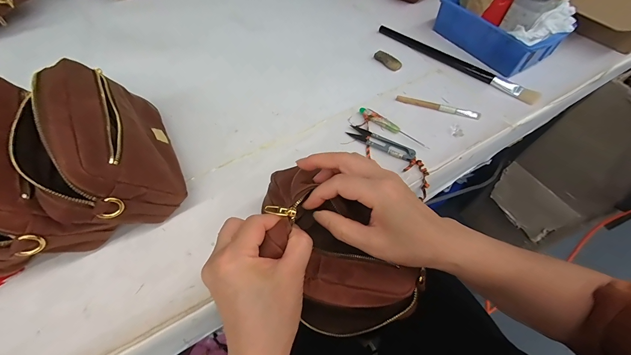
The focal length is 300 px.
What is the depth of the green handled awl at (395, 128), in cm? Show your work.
Opposite edges: (359, 112), (427, 147)
Physical span parallel to the image plane ≈ 11.3 cm
Span in the image = √((427 - 359)² + (147 - 112)²) = 76 px
Depth = focal length · physical span / span in the image = 300 · 11.3 / 76 = 44.6 cm
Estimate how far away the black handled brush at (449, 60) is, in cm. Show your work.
Opposite edges: (379, 31), (538, 100)
Physical span parallel to the image plane ≈ 30.3 cm
Span in the image = √((538 - 379)² + (100 - 31)²) = 173 px
Depth = focal length · physical span / span in the image = 300 · 30.3 / 173 = 52.5 cm
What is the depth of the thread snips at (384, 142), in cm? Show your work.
Opposite edges: (350, 127), (415, 155)
Physical span parallel to the image plane ≈ 10.0 cm
Span in the image = √((415 - 350)² + (155 - 127)²) = 71 px
Depth = focal length · physical span / span in the image = 300 · 10.0 / 71 = 42.3 cm
